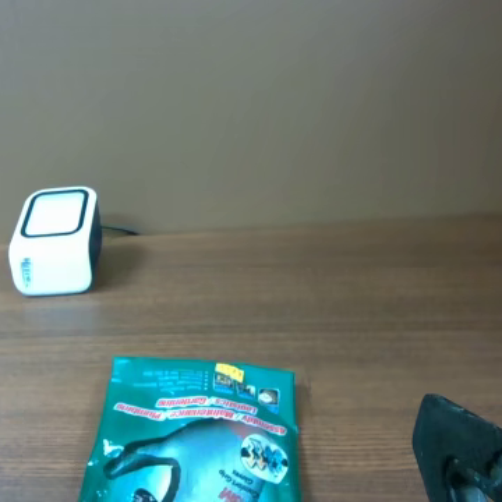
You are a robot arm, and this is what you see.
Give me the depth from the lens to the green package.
28.1 centimeters
